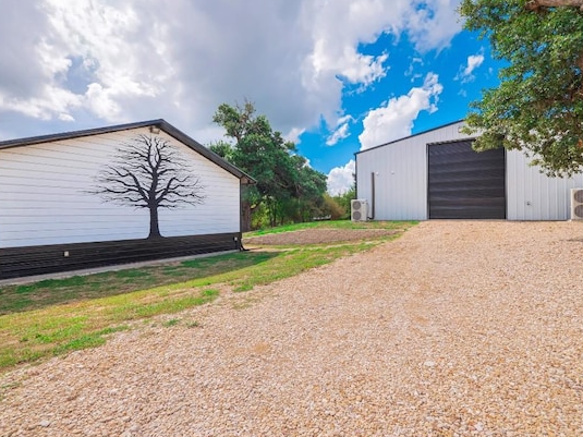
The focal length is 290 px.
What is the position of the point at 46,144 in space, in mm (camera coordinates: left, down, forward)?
(6025, -1842, 7187)

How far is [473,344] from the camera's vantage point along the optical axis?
2591 millimetres

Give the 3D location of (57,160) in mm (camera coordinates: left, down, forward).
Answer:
(5922, -1480, 7400)

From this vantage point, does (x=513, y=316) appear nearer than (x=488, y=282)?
Yes

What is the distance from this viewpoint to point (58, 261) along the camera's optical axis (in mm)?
7462

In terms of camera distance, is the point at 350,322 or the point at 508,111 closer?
the point at 350,322

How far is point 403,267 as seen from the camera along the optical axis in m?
5.79

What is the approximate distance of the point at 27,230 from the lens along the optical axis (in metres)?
7.05

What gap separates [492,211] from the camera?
13.8 m

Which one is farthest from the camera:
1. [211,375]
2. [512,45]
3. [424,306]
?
[512,45]

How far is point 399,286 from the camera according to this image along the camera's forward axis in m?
4.62

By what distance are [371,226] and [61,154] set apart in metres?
11.6

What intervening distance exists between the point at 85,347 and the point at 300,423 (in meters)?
2.53

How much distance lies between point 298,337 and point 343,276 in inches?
105

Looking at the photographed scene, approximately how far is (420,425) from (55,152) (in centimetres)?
922

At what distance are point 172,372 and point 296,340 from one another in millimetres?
1164

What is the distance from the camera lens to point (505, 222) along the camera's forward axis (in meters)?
11.3

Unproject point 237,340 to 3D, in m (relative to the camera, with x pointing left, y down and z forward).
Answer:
(0.56, 1.27, 3.06)

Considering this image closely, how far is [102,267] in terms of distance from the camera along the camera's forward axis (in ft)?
26.7

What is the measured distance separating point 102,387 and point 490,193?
644 inches

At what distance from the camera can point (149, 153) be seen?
30.1 ft

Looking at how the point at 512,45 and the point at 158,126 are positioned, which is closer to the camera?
the point at 512,45

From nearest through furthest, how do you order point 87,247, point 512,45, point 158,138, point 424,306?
point 424,306
point 512,45
point 87,247
point 158,138
